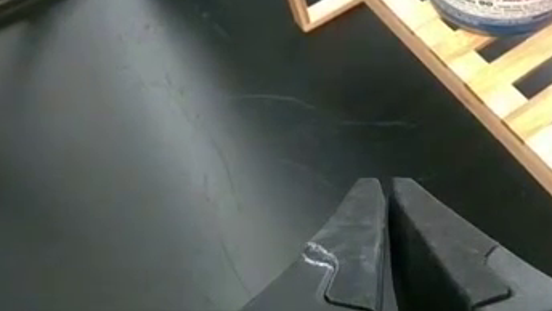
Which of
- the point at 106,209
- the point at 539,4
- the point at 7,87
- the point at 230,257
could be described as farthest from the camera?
the point at 7,87

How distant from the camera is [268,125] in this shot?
46.1 cm

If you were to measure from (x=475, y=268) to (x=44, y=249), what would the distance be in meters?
0.449

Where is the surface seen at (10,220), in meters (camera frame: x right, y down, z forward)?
(-0.223, 0.054, 0.481)

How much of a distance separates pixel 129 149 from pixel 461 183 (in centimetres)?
28.9

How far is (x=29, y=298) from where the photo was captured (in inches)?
17.23

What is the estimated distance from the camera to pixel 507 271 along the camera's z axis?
65mm

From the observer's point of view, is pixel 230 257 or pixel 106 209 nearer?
pixel 230 257

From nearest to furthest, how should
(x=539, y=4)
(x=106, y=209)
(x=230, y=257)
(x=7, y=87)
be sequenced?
(x=539, y=4) → (x=230, y=257) → (x=106, y=209) → (x=7, y=87)

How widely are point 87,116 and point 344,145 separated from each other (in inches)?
9.85

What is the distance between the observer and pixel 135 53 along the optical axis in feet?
1.790

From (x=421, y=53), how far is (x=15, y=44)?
0.492 m

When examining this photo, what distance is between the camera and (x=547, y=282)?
6.2 centimetres

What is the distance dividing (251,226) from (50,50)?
1.043 ft

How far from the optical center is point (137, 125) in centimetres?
49.8

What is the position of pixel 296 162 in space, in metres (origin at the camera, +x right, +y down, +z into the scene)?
(0.018, 0.006, 0.436)

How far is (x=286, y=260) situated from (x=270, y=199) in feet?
0.173

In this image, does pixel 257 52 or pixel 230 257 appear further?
pixel 257 52

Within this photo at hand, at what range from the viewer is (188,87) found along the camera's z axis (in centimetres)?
50.6

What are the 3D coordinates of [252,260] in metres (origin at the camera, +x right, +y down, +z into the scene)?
(-0.016, 0.078, 0.405)

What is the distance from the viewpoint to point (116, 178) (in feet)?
1.554

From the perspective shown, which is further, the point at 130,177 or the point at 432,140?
the point at 130,177

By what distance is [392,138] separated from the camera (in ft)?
1.392
